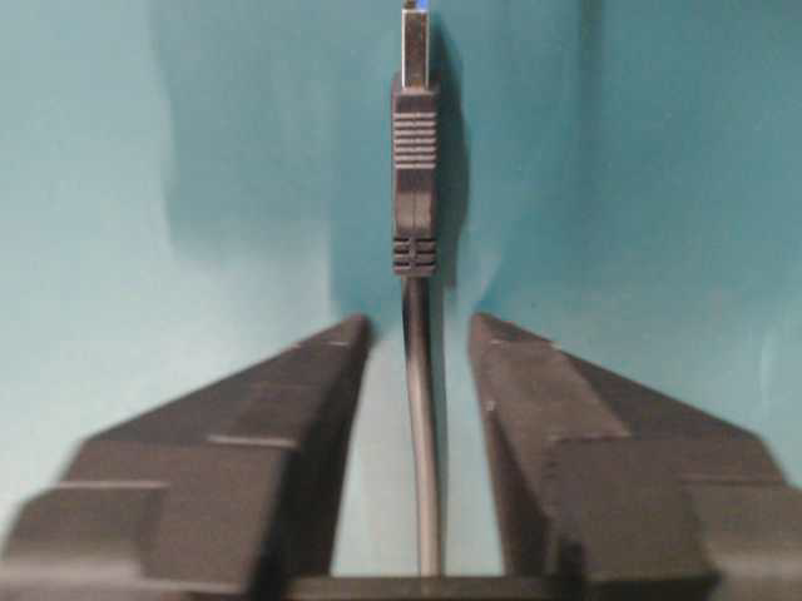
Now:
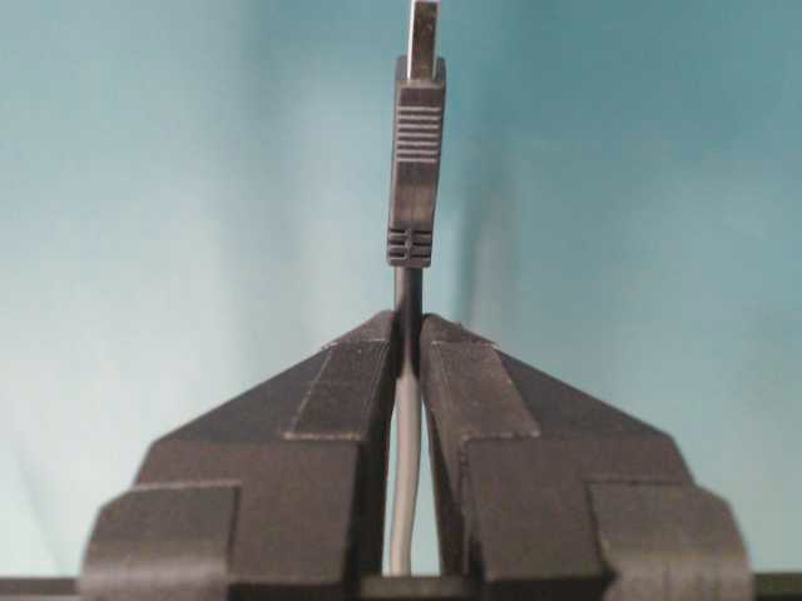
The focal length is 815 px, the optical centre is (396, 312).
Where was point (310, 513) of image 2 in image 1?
on the gripper
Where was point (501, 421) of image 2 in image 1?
on the gripper
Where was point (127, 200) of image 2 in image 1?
[146, 363]
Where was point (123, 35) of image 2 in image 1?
[141, 187]
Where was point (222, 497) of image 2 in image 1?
on the gripper
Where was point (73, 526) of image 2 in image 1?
out of view
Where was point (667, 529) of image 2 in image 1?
on the gripper
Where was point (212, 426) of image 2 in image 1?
on the gripper
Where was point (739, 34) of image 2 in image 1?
out of view
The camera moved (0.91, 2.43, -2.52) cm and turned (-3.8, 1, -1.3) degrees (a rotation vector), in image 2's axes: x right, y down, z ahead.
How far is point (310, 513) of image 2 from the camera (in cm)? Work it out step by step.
Same point in image 1: it moves with the camera, so can't triangulate
Depth ≈ 7.2 cm
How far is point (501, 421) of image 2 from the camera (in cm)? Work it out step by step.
Same point in image 1: it moves with the camera, so can't triangulate
Depth ≈ 9.1 cm
